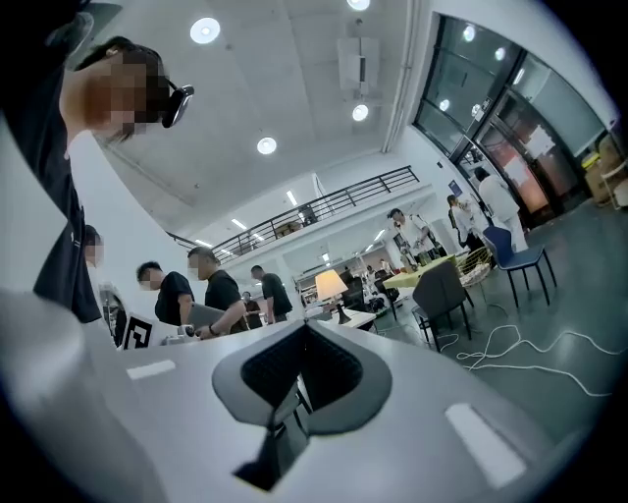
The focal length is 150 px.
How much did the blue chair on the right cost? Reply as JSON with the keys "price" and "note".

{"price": null, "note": "The photo can't show what the chair cost, so I can't tell."}

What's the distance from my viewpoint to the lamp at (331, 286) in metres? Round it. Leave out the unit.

0.9

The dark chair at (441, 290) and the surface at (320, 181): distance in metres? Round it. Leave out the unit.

4.9

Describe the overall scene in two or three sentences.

This is a wide, fisheye view of a large indoor room with white walls, bright ceiling lights and a railed upper level. Several people are standing around, many of them in dark shirts, and there are tables and chairs further back. A dark gripper rises from the bottom of the view in front of a pale surface.

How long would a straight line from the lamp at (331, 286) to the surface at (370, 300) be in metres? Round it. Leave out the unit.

2.7

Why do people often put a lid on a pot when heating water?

A lid keeps the heat in, so the water boils sooner.

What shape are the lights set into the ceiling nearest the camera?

They are round.

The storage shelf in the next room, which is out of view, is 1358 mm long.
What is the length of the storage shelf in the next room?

The storage shelf in the next room is 1358 mm long.

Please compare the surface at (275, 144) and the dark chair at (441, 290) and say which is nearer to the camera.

dark chair at (441, 290)

